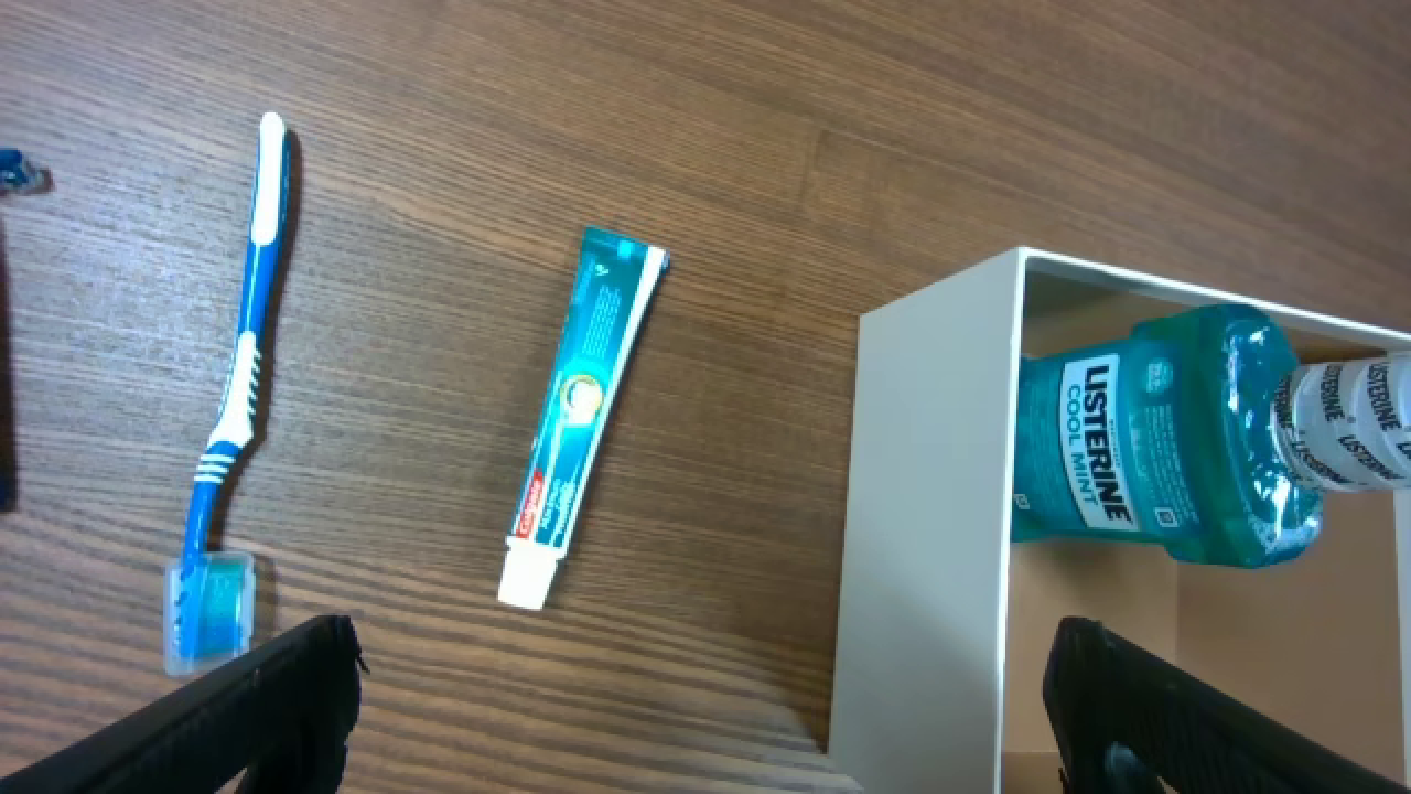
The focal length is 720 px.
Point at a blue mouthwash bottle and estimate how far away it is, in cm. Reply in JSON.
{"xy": [1149, 453], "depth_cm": 21.0}
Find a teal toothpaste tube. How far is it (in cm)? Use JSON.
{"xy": [620, 263], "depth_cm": 27.7}
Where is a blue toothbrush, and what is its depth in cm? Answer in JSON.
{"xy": [212, 574], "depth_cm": 22.4}
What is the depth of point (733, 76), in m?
0.310
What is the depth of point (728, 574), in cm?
28.4
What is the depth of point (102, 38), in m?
0.243
